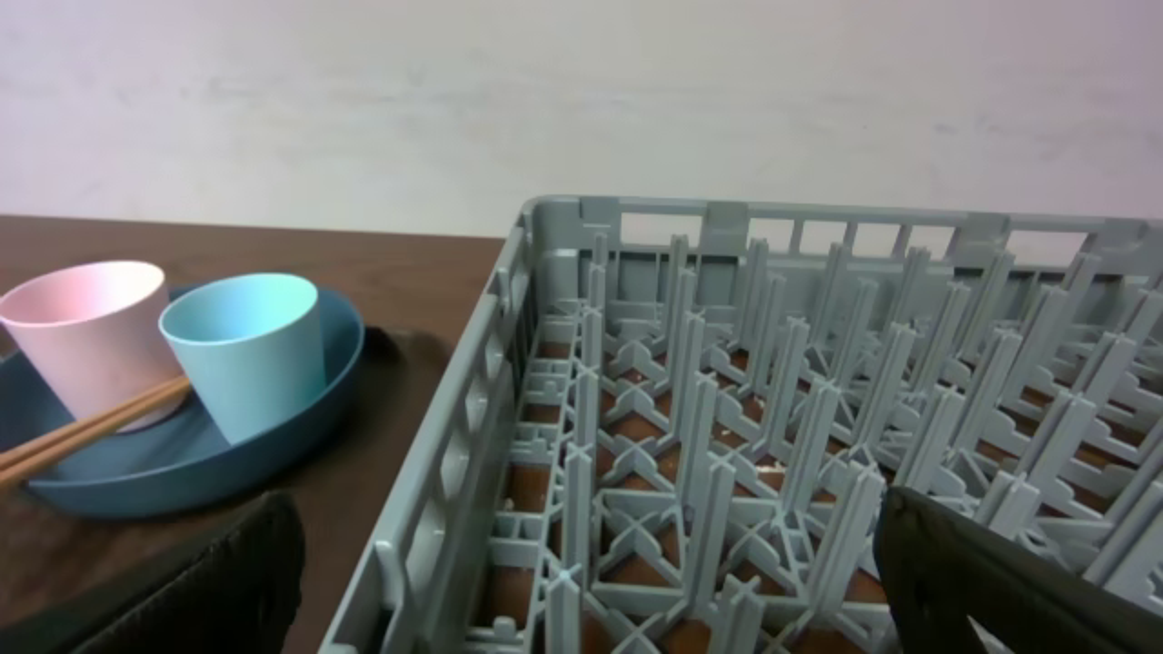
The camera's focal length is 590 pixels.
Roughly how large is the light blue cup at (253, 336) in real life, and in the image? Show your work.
Real size ≈ 8.7 cm
Opposite edges: (222, 280), (295, 412)
Size in pixels = √((295 - 222)² + (412 - 280)²) = 151 px
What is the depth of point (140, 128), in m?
0.599
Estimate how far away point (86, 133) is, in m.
0.608
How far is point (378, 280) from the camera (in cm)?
53.5
